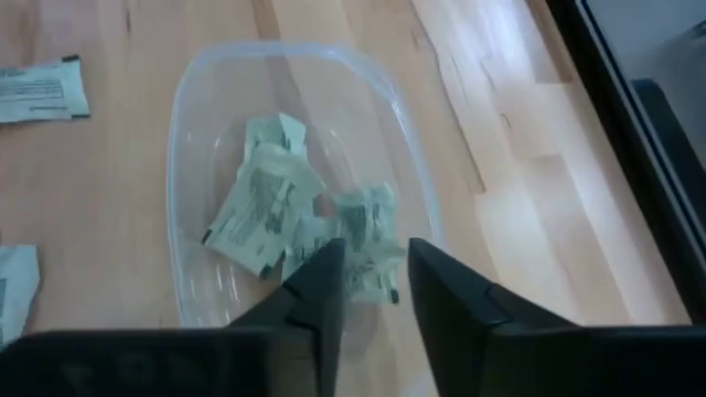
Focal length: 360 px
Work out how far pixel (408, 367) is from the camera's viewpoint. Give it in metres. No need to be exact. 0.17m, roughly.
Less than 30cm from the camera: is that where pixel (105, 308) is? Yes
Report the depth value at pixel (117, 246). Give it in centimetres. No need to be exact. 15cm, roughly.
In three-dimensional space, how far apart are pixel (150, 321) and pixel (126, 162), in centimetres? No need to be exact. About 7cm.
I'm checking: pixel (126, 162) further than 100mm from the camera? Yes
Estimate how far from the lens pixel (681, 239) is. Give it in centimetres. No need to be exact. Pixel (681, 239) sits about 24cm away.
